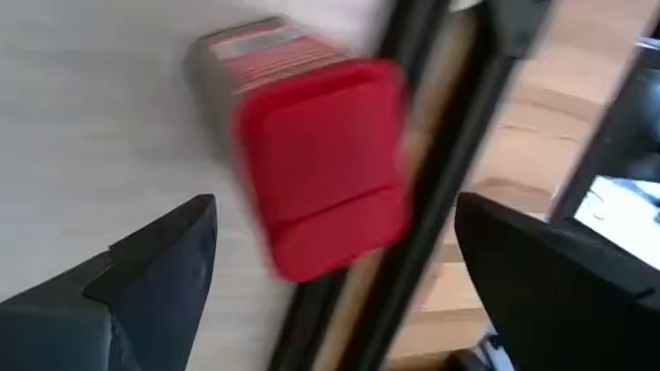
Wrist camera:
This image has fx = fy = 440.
If depth is the z coordinate along the optical axis, pointing away from the lens, is the depth of the lone red square-capped spice located at 315,164 lower than that of the black frame rail located at 428,164?
=> yes
Suppose a pointer is wrongly resting on the lone red square-capped spice located at 315,164 instead of the black frame rail located at 428,164. To fix it, should it slide left or right in the picture?
=> right
Which side of the black frame rail located at 428,164, left or right from the camera's view, is nearer to the lone red square-capped spice located at 315,164 for a hand to reach in?
=> left
Would the black frame rail located at 428,164 take up less of the picture if it were relocated to the lone red square-capped spice located at 315,164's position?
=> no
